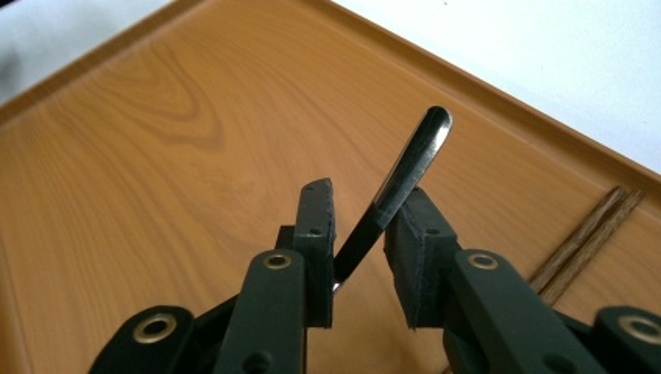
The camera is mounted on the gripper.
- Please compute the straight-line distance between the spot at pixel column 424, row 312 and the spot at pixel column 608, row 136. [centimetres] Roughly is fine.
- 15 centimetres
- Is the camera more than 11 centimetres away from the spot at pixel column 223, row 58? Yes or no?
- Yes
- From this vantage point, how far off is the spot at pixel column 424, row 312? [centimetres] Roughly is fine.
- 8 centimetres
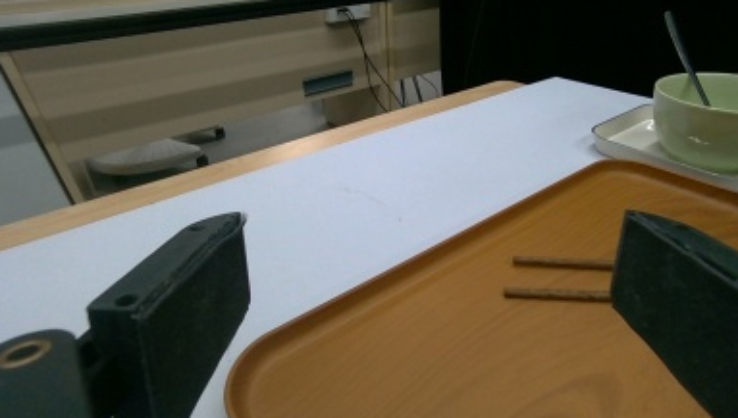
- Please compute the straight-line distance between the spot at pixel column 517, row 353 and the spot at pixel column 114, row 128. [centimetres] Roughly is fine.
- 134 centimetres
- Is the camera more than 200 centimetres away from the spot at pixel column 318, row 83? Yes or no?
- No
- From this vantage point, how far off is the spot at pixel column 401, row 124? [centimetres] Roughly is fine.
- 57 centimetres
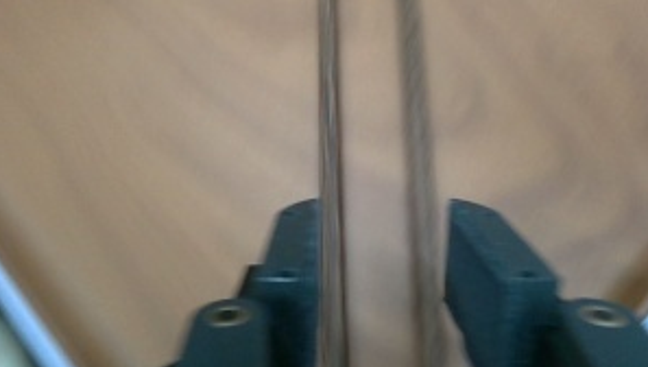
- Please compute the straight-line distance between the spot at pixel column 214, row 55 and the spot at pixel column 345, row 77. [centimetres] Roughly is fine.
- 5 centimetres
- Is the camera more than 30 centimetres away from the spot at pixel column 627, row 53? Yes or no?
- No
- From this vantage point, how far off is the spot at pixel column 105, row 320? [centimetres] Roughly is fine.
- 14 centimetres
